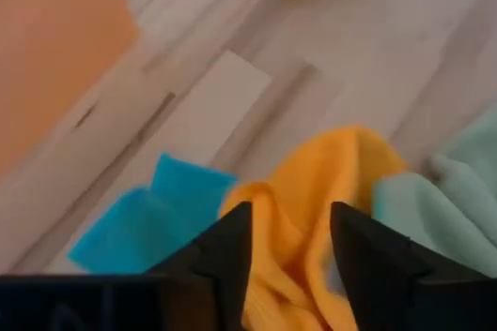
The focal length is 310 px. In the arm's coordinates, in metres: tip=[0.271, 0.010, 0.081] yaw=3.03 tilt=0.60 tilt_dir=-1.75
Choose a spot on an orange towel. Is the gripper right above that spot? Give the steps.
Orange towel: at (289, 228)
Going straight down, the gripper lands at: (282, 227)
Offset right in the image ≈ 0.004 m
Offset up in the image ≈ -0.001 m
Image right, in the arm's axes = (cos(yaw), sin(yaw)) = (cos(3.03), sin(3.03)) = (-0.994, 0.111)
Image up, in the arm's axes = (-sin(yaw), cos(yaw)) = (-0.111, -0.994)
Move = offset right × image right + offset up × image up = 0.004 × (-0.994, 0.111) + (-0.001) × (-0.111, -0.994) = (-0.004, 0.001) m
Target = tip + move = (0.271, 0.010) + (-0.004, 0.001) = (0.267, 0.011) m
Length of the move = √((-0.004)² + 0.001²) = 0.004 m
Lined up (within 0.02 m)? 0.004 < 0.02, so yes
